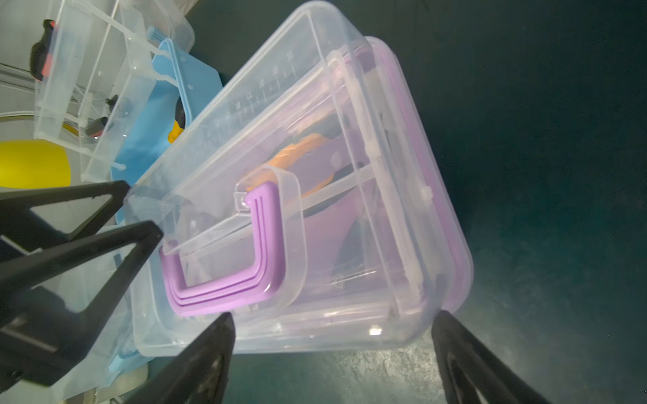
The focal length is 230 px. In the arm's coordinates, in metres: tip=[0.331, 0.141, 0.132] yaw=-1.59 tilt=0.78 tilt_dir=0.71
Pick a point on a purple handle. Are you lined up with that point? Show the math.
Purple handle: at (227, 290)
Where the gripper would land, going straight down: (404, 273)
Gap right in the image: about -0.073 m
Gap up in the image: about 0.003 m
Image right, in the arm's axes = (cos(yaw), sin(yaw)) = (cos(-1.59), sin(-1.59)) = (-0.019, -1.000)
Image up, in the arm's axes = (-sin(yaw), cos(yaw)) = (1.000, -0.019)
Move = gap right * image right + gap up * image up = -0.073 * (-0.019, -1.000) + 0.003 * (1.000, -0.019) = (0.004, 0.073) m
Target = tip + move = (0.331, 0.141) + (0.004, 0.073) = (0.335, 0.214) m
Length of the move = sqrt(0.004^2 + 0.073^2) = 0.073 m
Lined up (within 0.02 m)? 0.073 >= 0.02, so no
